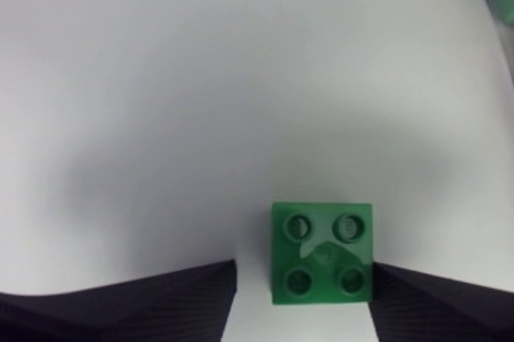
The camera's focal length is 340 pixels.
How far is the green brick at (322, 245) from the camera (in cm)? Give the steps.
True size ≈ 3.2 cm
Edges: (322, 202), (322, 304)
Size in pixels = 304 - 202 = 102 px
Depth = focal length * true size / size in pixels = 340 * 3.2 / 102 = 10.7 cm
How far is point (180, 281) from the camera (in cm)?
8.3
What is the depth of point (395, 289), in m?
0.090
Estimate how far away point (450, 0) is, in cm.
14.9
